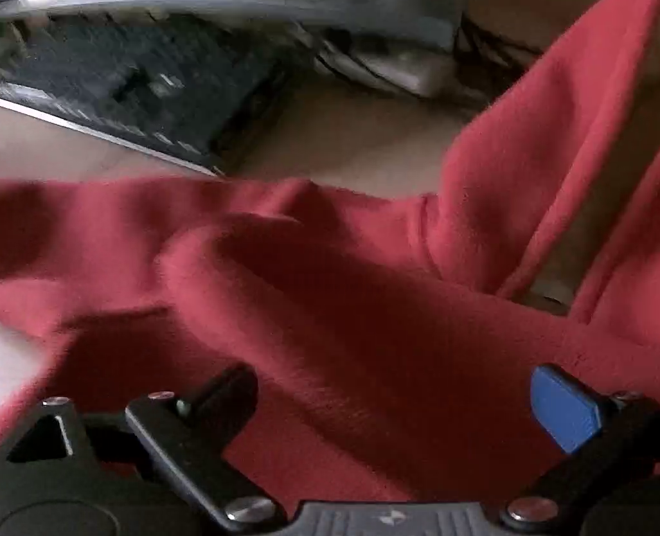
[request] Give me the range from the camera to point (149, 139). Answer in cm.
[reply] About 30.9 cm
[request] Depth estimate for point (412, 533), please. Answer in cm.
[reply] About 5.2 cm
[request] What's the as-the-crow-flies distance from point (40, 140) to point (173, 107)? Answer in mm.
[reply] About 149 mm
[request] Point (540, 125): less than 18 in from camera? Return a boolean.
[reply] True
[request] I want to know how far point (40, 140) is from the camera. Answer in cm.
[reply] About 35.6 cm
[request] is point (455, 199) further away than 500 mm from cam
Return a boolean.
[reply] False
